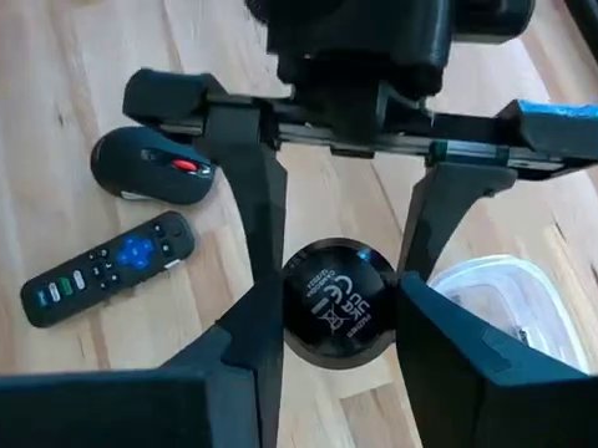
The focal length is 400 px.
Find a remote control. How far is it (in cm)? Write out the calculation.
Position in the image: (148, 249)
Opposite edges: (24, 311), (189, 229)
Size in pixels = √((189 − 24)² + (311 − 229)²) = 184 px
Actual size ≈ 13.5 cm
Distance from the camera = focal length × actual size / size in pixels = 400 × 13.5 / 184 = 29.3 cm
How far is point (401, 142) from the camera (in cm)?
15.5
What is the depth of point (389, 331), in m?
0.097
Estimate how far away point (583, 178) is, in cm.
31.0
